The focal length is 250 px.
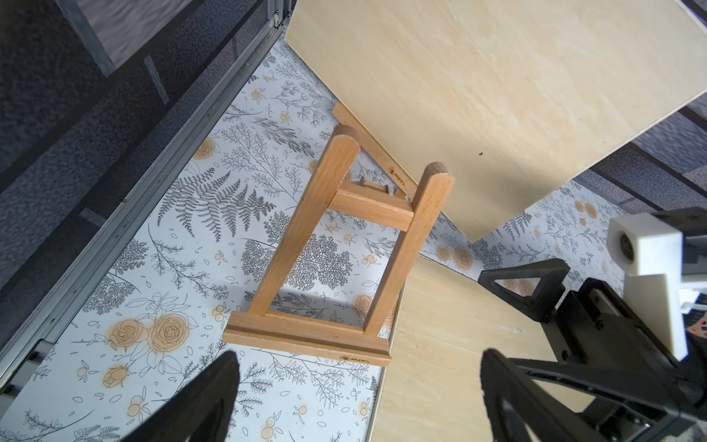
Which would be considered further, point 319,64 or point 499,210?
point 319,64

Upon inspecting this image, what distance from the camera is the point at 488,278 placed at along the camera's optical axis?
0.256 m

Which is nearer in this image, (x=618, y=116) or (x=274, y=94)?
(x=618, y=116)

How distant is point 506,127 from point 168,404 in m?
0.386

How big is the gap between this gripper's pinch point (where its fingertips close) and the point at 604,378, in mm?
169

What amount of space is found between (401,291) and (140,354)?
13.14 inches

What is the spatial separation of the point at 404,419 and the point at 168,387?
0.948 ft

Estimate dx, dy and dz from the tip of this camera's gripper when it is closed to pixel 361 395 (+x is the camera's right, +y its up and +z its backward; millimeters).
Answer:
(6, -169, -237)

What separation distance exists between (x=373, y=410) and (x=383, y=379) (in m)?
0.036

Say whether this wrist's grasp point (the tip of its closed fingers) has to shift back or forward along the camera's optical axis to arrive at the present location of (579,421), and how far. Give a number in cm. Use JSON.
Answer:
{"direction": "back", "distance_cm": 3.5}

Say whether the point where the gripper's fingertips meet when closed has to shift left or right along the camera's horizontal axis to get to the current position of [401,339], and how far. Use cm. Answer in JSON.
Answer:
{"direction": "right", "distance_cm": 6.4}

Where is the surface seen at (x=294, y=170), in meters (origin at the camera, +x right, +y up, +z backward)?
(-0.102, 0.075, -0.405)

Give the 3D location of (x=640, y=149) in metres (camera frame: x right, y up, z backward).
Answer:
(0.653, 0.152, -0.570)

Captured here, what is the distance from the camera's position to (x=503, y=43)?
0.289m

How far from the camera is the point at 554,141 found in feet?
0.997

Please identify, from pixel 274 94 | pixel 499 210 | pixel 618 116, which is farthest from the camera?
pixel 274 94

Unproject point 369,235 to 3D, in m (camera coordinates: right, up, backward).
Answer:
(0.020, -0.025, -0.410)

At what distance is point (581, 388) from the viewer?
0.512 feet

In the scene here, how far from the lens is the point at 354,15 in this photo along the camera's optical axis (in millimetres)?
349

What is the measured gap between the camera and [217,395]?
8.5 centimetres

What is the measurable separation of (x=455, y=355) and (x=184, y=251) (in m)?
0.411

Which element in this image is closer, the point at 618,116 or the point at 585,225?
the point at 618,116

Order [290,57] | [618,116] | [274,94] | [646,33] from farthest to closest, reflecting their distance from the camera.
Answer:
1. [290,57]
2. [274,94]
3. [618,116]
4. [646,33]

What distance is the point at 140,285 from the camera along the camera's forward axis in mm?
295

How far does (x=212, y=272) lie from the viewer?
32.2 cm

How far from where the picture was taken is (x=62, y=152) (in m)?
0.252

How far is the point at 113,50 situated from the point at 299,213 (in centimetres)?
27.3
